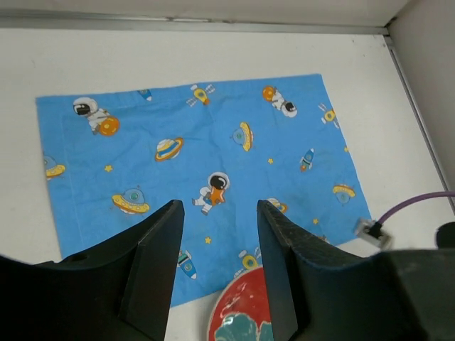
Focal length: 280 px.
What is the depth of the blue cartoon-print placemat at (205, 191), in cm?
51.1
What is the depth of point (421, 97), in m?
0.729
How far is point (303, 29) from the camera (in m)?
0.655
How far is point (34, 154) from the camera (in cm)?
41.0
